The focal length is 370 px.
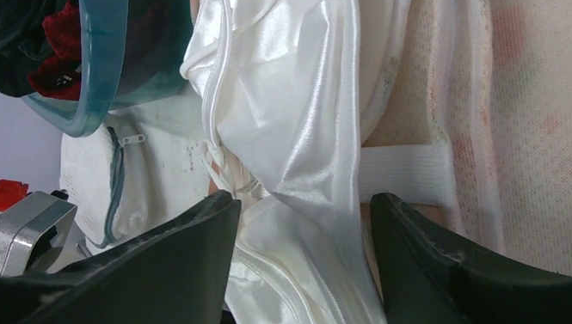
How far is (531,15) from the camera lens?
11.8cm

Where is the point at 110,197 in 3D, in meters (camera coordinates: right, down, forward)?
(-0.169, 0.034, 0.371)

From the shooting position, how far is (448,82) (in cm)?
14.5

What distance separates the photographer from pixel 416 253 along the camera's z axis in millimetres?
87

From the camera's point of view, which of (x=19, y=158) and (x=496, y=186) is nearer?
(x=496, y=186)

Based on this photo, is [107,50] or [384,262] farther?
[107,50]

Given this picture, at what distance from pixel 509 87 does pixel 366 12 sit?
0.058m

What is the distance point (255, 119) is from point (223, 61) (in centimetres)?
2.8

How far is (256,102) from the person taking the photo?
16.0cm

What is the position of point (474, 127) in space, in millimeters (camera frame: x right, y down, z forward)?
(72, -13, 138)

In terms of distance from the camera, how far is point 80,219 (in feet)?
1.524

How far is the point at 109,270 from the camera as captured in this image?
7.2cm

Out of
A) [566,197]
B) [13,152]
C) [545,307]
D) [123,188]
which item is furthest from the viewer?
[13,152]

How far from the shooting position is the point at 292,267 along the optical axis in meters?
0.176

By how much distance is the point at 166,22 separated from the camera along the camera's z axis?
0.917 feet

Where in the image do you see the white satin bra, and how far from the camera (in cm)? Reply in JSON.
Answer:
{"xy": [292, 102], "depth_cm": 15.0}

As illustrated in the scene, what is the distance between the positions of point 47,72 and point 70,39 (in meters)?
0.049

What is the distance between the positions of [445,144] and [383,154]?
25 mm
